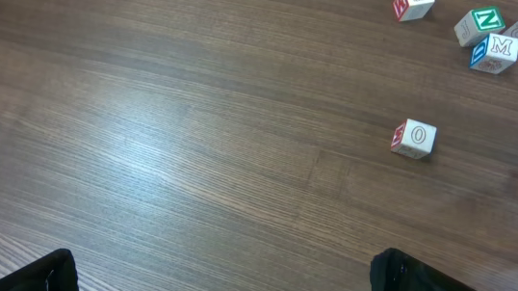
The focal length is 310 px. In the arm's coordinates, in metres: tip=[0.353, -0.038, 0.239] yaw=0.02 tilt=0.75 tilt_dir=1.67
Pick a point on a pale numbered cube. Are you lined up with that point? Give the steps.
Pale numbered cube: at (495, 51)
Going straight down, the gripper lands at: (246, 254)
Offset right in the image ~ 0.288 m
Offset up in the image ~ 0.222 m
Image right, in the arm's axes = (cos(yaw), sin(yaw)) = (cos(0.02), sin(0.02)) = (1.000, 0.020)
Image up, in the arm's axes = (-sin(yaw), cos(yaw)) = (-0.020, 1.000)
Move = offset right * image right + offset up * image up = 0.288 * (1.000, 0.020) + 0.222 * (-0.020, 1.000) = (0.284, 0.228) m
Target = tip + move = (0.353, -0.038) + (0.284, 0.228) = (0.637, 0.190) m
Distance to move = sqrt(0.284**2 + 0.228**2) = 0.364 m
Lined up (within 0.02 m)? 0.364 >= 0.02, so no
